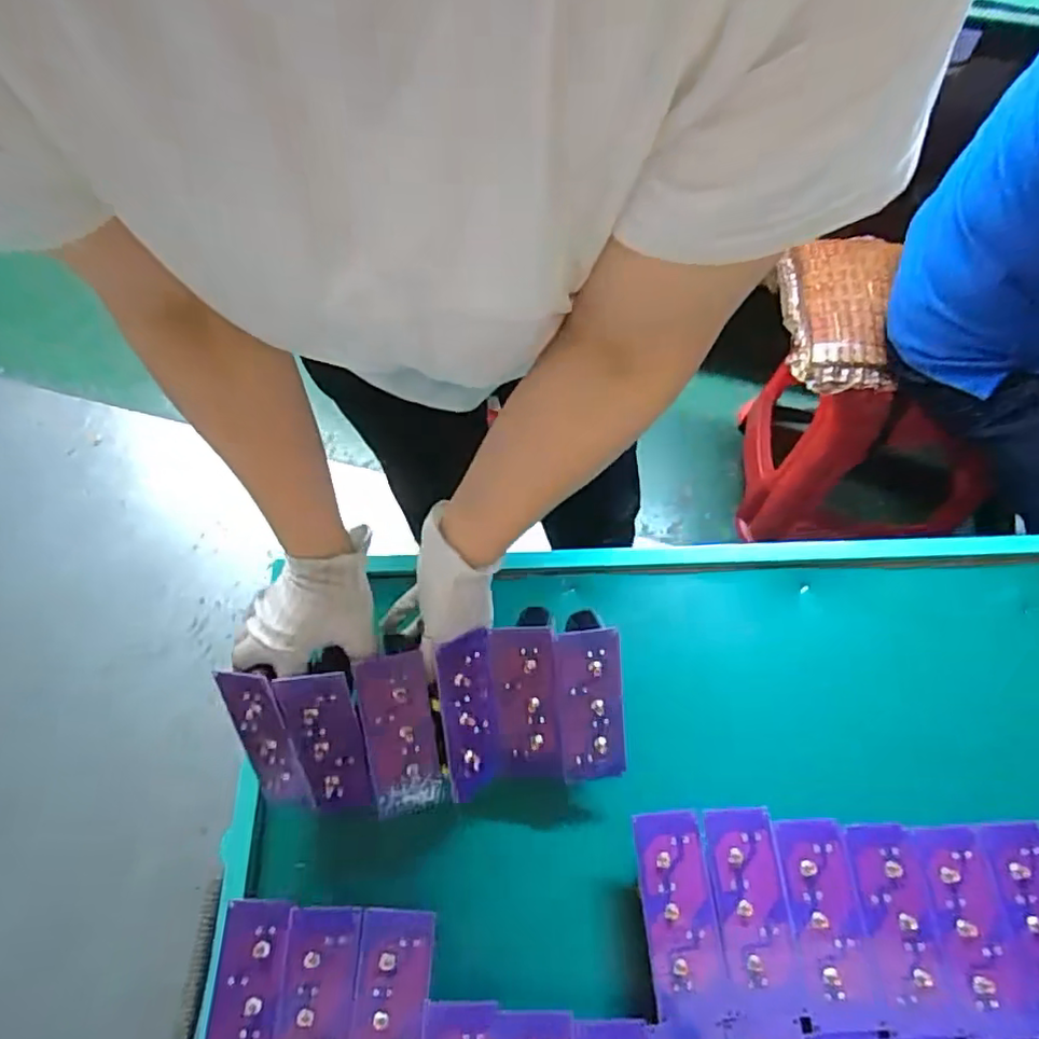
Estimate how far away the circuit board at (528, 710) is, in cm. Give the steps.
Endpoints: (521, 626), (528, 776)
Actual span ~ 12.6 cm
Span in pixels = sqrt((528 - 521)**2 + (776 - 626)**2) = 150 px
Focal length ~ 660 px
Distance from the camera = focal length * actual span / span in pixels = 660 * 12.6 / 150 = 55.4 cm
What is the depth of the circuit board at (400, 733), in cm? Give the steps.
Endpoints: (385, 654), (414, 811)
Actual span ~ 12.7 cm
Span in pixels = sqrt((414 - 385)**2 + (811 - 654)**2) = 160 px
Distance from the camera = focal length * actual span / span in pixels = 660 * 12.7 / 160 = 52.4 cm
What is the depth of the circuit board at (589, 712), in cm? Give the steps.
Endpoints: (586, 628), (593, 779)
Actual span ~ 12.7 cm
Span in pixels = sqrt((593 - 586)**2 + (779 - 628)**2) = 151 px
Distance from the camera = focal length * actual span / span in pixels = 660 * 12.7 / 151 = 55.5 cm
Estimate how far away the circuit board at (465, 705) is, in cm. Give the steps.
Endpoints: (460, 637), (473, 796)
Actual span ~ 12.9 cm
Span in pixels = sqrt((473 - 460)**2 + (796 - 637)**2) = 160 px
Distance from the camera = focal length * actual span / span in pixels = 660 * 12.9 / 160 = 53.2 cm
